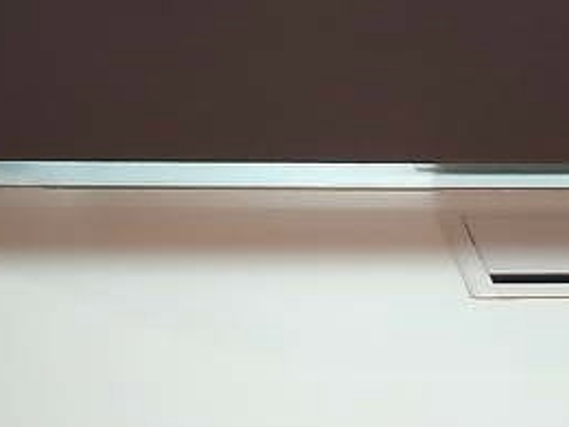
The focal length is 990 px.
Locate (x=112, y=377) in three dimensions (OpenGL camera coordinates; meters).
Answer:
(-0.077, -0.074, -0.443)

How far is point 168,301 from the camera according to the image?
0.511m

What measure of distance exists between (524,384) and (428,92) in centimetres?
23.7

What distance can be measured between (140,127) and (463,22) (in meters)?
0.208

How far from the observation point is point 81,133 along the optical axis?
2.062 ft

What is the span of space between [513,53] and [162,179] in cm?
23.8

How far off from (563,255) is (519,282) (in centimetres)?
4.8

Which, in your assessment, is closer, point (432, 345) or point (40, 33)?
point (432, 345)

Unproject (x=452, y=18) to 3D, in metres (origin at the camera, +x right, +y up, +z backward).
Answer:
(0.101, 0.116, -0.596)

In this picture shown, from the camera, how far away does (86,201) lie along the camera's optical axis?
24.94 inches

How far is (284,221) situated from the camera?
0.610 m

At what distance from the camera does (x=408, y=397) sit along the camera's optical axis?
0.428 m

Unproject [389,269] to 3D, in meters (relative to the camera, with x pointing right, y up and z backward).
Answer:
(0.058, -0.031, -0.548)

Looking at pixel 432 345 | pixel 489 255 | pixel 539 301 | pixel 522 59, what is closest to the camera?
pixel 432 345

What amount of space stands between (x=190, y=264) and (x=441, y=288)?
139mm

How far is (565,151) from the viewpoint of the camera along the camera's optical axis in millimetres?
640

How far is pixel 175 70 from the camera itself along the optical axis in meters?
0.609

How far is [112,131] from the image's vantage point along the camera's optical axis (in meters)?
0.628

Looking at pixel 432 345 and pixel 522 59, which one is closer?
pixel 432 345

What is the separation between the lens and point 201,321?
19.33 inches

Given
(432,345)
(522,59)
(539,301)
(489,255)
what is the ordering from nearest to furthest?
(432,345)
(539,301)
(489,255)
(522,59)

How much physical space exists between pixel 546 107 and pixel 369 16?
0.424 feet

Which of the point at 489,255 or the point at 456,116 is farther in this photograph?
the point at 456,116
